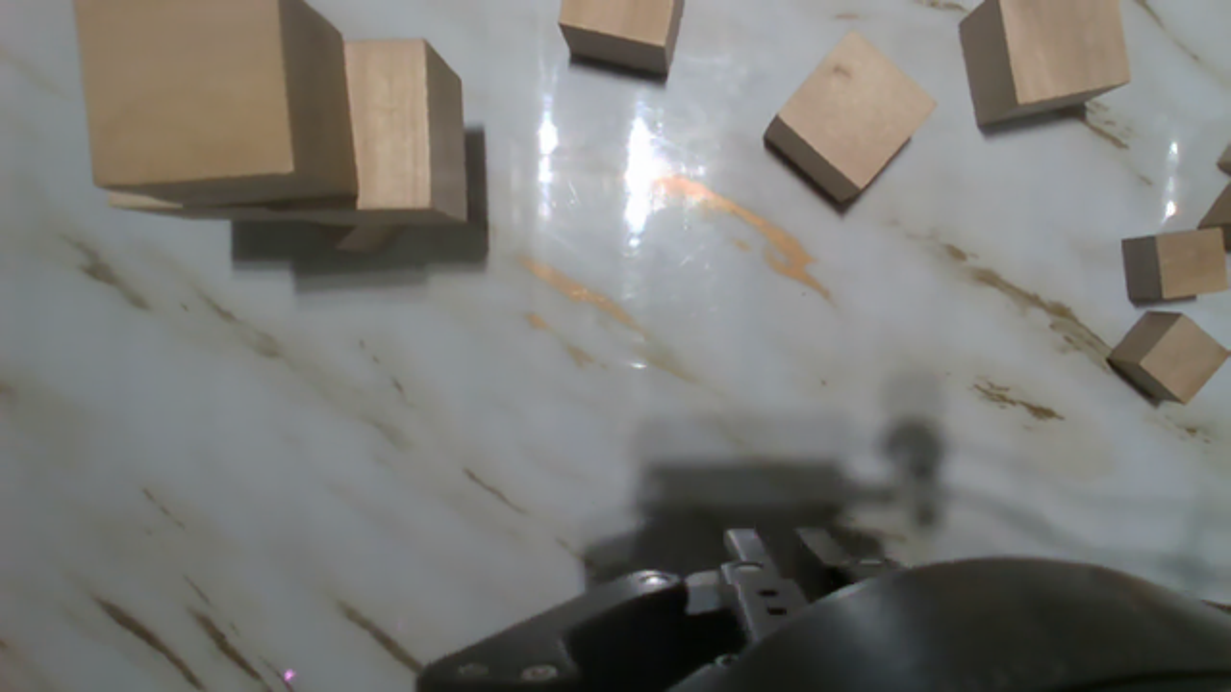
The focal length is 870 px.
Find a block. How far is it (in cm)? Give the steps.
Position in the image: (853, 116)
Endpoints: (805, 80), (892, 157)
Size in the image = √((892 − 805)² + (157 − 80)²) = 116 px
Actual size ≈ 4.9 cm
Depth = focal length × actual size ÷ size in the image = 870 × 4.9 ÷ 116 = 36.8 cm
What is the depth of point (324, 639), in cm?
43.9
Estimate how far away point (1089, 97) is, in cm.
39.1
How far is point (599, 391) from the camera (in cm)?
43.1
